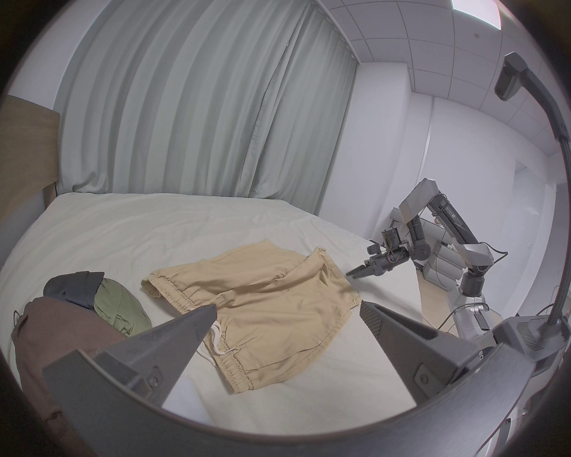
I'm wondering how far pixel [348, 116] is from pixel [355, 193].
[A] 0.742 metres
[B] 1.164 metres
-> B
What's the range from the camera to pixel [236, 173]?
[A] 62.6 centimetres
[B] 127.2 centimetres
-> B
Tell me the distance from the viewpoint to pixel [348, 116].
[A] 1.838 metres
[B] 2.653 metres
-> A
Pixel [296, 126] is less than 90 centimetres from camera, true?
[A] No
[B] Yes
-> A
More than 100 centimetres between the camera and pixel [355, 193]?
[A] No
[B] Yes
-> B
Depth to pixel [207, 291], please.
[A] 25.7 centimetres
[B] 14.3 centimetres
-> A
